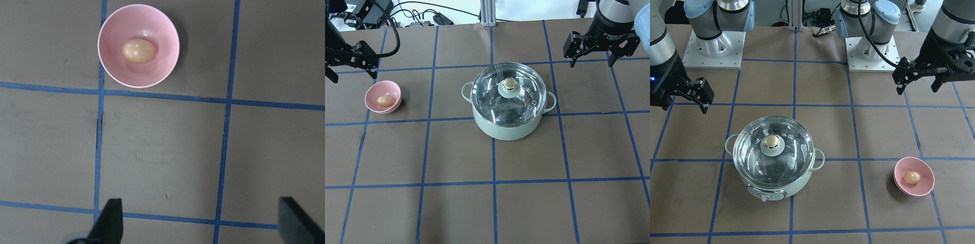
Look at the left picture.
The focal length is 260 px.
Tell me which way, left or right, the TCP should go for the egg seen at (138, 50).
left
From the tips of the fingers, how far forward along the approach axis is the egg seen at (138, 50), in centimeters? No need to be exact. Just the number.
29
